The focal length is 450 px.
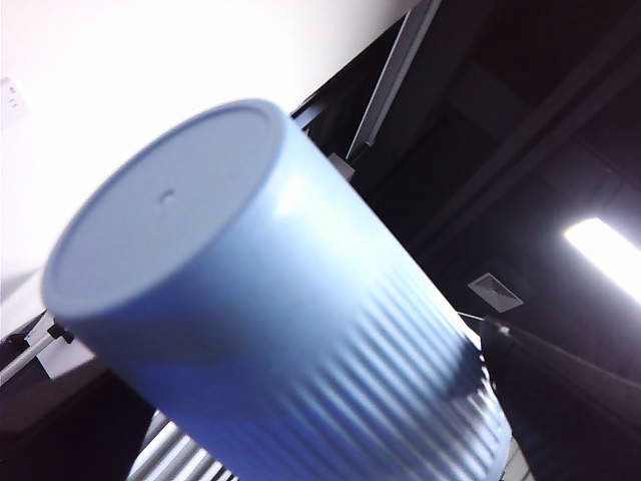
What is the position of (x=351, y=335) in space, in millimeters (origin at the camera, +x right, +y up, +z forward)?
(5, -18, 89)

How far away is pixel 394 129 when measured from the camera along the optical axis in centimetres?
319.9

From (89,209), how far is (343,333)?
0.06m

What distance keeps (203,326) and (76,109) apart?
969 millimetres

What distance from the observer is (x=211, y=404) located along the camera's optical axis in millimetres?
89

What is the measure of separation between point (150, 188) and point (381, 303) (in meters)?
0.05

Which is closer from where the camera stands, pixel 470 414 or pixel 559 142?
pixel 470 414

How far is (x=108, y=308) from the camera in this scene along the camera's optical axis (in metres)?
0.08

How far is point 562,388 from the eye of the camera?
0.292 ft

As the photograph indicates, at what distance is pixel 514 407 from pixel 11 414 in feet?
0.33

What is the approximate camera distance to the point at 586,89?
7.303 feet

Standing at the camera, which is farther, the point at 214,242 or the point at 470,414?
the point at 470,414

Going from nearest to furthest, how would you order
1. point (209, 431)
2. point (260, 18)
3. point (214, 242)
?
point (214, 242)
point (209, 431)
point (260, 18)

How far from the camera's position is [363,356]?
0.09m

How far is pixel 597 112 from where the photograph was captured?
7.454 ft

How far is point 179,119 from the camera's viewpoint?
3.362 ft

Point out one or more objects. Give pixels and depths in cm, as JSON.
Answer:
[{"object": "base-first cup", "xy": [251, 321], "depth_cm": 8.0}]

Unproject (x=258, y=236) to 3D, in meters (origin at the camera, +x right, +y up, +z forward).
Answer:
(-0.012, 0.001, 0.077)
